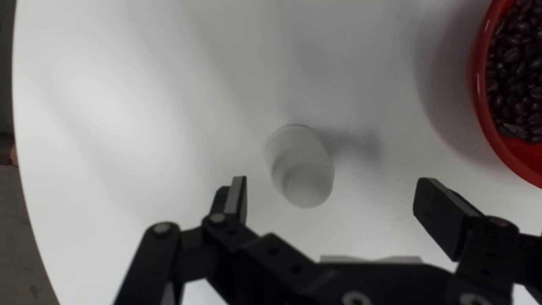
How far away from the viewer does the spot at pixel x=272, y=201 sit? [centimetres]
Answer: 24.9 centimetres
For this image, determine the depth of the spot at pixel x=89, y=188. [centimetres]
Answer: 24.9 centimetres
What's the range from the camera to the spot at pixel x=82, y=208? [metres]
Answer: 0.253 metres
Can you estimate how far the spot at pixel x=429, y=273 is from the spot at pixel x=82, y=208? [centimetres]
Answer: 25.7 centimetres
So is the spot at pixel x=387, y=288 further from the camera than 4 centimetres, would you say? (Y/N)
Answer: Y
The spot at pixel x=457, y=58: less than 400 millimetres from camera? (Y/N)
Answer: Y
